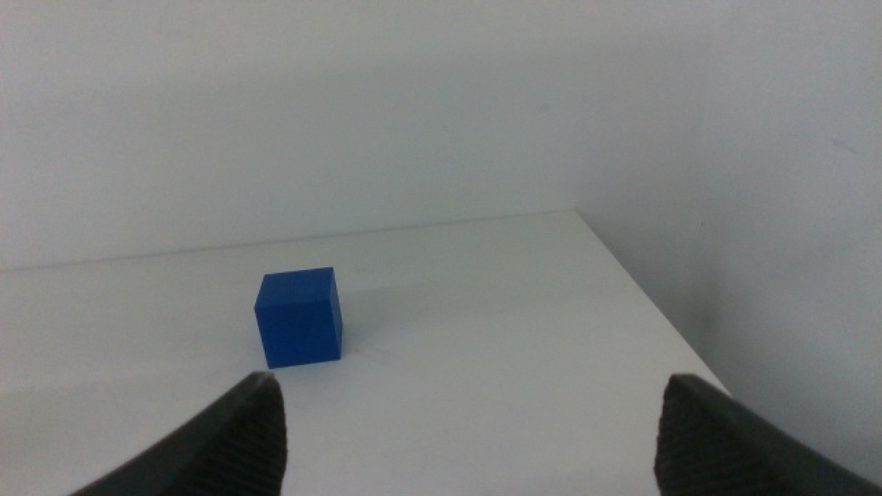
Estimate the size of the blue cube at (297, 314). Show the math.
True size: about 6.7 cm
Edge pixels: (292, 272), (304, 362)
Apparent size = sqrt((304 - 292)^2 + (362 - 272)^2) = 91 px
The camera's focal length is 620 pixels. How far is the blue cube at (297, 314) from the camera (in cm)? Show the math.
Distance from the camera = focal length * true size / apparent size = 620 * 6.7 / 91 = 45.6 cm
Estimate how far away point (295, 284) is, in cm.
45.4
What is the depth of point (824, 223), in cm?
49.2
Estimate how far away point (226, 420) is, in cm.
9.4
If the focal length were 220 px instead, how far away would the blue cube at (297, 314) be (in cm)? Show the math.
Distance from the camera = focal length * true size / apparent size = 220 * 6.7 / 91 = 16.2 cm
